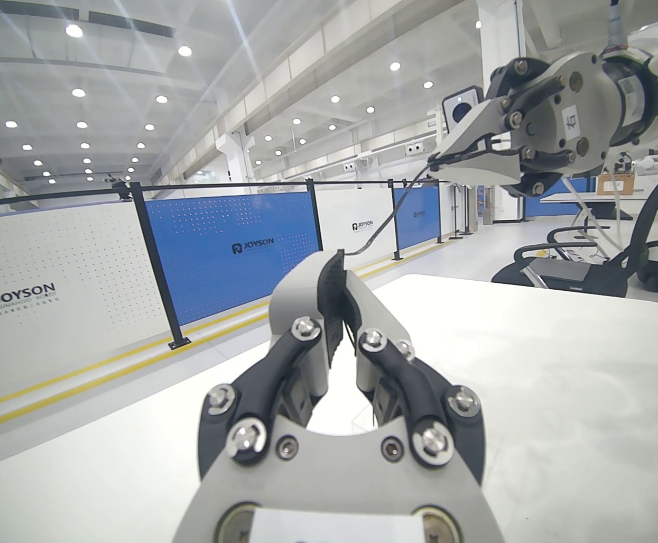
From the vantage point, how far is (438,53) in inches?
160.29

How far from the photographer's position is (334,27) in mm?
3760

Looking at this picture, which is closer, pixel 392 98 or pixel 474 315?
pixel 474 315

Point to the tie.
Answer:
(388, 220)

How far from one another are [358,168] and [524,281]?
216.49 inches

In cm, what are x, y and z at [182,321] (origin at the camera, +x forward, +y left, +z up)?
(197.2, 114.2, -38.7)

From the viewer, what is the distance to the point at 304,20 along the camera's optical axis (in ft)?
12.073

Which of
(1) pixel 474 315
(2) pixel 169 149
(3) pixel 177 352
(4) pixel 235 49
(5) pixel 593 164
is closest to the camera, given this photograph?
(5) pixel 593 164

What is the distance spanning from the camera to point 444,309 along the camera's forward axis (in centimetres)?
54.5

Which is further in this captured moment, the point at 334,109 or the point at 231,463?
the point at 334,109

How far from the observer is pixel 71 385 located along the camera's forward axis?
156.4 cm

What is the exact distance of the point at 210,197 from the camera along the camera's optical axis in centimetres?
207.2

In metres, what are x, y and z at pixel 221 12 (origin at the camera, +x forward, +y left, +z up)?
(3.319, 1.520, 3.625)

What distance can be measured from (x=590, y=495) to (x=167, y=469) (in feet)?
1.273

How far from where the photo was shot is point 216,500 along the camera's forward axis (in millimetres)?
52

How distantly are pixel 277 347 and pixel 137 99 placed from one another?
6.382 metres

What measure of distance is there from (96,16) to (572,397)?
5.428 metres

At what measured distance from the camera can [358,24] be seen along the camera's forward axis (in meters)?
3.557
